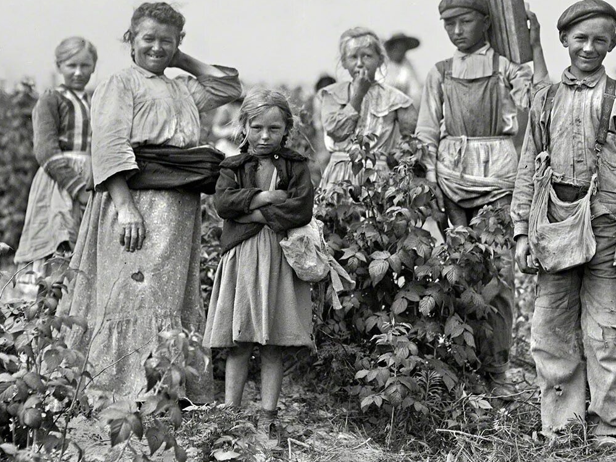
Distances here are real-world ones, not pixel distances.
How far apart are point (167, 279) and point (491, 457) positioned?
1.65 m

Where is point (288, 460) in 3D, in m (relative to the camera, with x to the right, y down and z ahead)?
(-0.08, 0.94, 4.08)

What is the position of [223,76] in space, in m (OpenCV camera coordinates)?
(-0.41, -0.76, 4.86)

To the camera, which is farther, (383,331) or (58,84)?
(58,84)

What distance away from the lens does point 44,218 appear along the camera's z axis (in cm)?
614

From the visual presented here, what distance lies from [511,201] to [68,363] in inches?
89.8

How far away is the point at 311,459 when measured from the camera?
164 inches

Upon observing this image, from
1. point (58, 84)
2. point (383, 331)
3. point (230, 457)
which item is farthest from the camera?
point (58, 84)

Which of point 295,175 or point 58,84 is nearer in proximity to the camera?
point 295,175

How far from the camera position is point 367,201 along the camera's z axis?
481 cm

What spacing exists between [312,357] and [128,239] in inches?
47.5

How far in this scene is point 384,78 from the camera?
18.3 feet

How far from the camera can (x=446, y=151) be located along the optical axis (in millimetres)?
5077

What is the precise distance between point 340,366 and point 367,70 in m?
1.65

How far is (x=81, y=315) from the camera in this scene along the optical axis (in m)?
4.63

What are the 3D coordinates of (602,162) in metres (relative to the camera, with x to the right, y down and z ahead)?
(1.25, -0.29, 4.19)

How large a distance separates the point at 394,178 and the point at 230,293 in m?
1.08

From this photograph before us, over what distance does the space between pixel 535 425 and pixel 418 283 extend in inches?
33.0

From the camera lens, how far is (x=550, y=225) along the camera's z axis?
416 centimetres

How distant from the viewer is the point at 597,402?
4268 millimetres

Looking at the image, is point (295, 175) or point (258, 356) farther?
point (258, 356)

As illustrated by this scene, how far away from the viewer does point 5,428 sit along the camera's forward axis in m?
3.69

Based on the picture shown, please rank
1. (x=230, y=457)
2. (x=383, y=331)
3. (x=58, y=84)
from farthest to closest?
1. (x=58, y=84)
2. (x=383, y=331)
3. (x=230, y=457)
